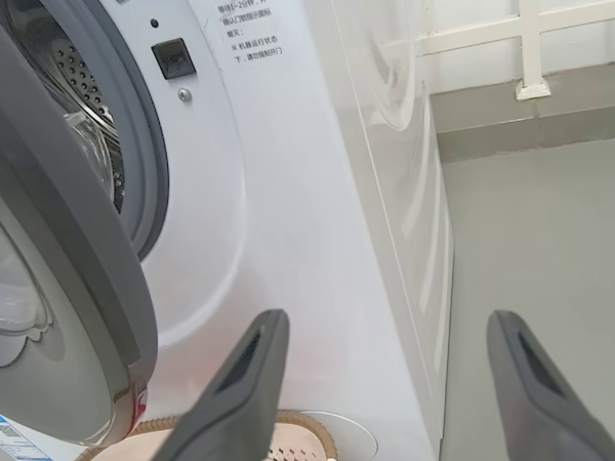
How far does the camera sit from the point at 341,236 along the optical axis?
1.219ft

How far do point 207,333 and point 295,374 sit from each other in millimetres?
90

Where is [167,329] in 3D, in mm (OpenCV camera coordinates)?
(-133, 96, 502)

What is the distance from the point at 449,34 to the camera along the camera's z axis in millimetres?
1112

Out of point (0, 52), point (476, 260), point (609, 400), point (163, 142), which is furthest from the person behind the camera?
point (476, 260)

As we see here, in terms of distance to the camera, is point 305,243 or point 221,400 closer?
point 221,400

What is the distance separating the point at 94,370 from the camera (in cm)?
29.7

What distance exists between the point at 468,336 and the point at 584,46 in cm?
86.0

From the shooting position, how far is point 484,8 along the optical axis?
109.9 cm

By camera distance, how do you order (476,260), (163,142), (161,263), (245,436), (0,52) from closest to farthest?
(245,436) → (0,52) → (163,142) → (161,263) → (476,260)

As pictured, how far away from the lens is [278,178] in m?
0.356

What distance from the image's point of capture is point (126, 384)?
0.304m

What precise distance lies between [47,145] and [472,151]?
0.999 meters

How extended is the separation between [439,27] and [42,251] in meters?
1.124

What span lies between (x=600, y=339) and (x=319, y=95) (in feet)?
1.704

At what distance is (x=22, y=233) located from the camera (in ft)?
0.758

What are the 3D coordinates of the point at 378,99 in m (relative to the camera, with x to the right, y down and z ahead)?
(0.061, -0.111, 0.423)

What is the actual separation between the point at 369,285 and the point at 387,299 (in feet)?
0.068

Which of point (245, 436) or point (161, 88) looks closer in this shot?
point (245, 436)

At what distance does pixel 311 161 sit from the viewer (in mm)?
342

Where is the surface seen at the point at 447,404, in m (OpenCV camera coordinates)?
(0.174, 0.216, 0.603)

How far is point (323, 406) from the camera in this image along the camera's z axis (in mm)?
496

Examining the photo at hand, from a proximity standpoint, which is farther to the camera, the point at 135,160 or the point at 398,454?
the point at 398,454
